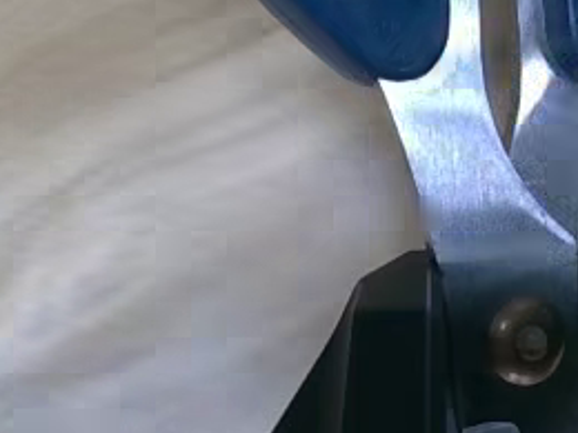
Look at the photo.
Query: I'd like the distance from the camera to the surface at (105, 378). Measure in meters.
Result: Roughly 0.127 meters from the viewpoint.
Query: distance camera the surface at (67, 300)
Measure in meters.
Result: I'd estimate 0.129 meters.
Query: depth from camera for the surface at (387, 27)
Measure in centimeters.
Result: About 9.2 centimeters.
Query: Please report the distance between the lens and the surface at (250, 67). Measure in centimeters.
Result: It's roughly 12.7 centimeters from the lens.
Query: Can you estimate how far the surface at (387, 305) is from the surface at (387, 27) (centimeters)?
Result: approx 3.0 centimeters
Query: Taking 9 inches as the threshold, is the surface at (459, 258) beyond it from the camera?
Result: No.
